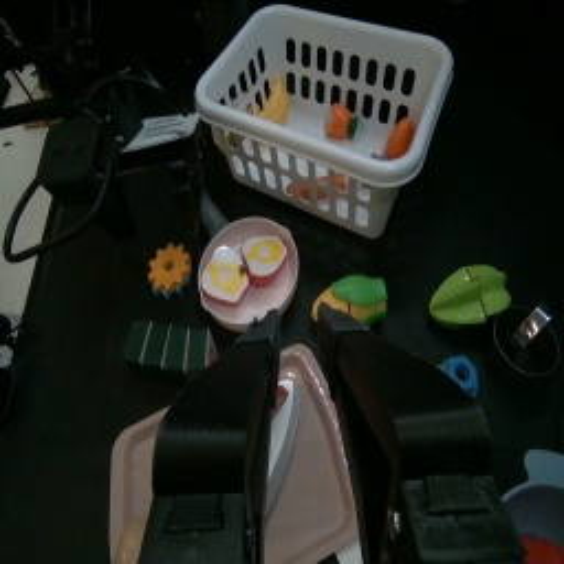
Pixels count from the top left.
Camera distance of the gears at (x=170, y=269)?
441mm or so.
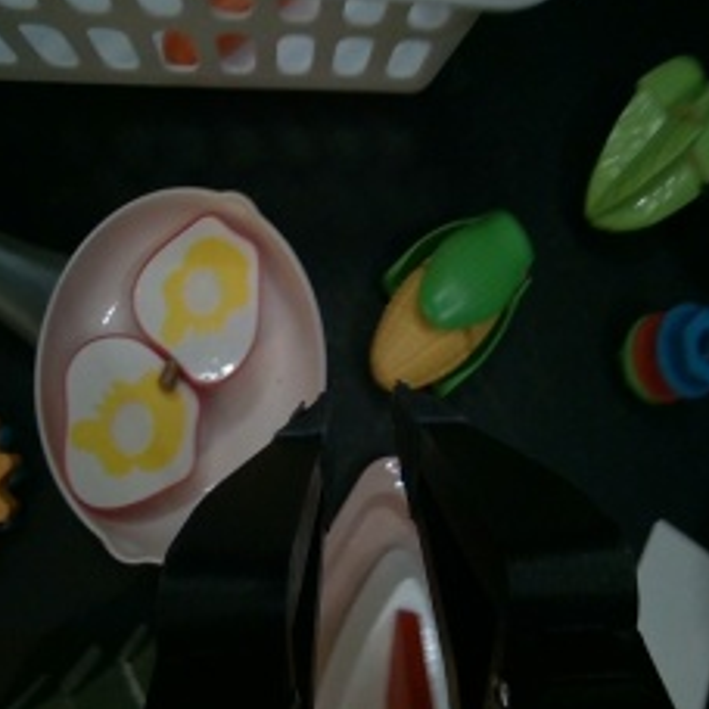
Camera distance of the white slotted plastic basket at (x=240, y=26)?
198mm or so.
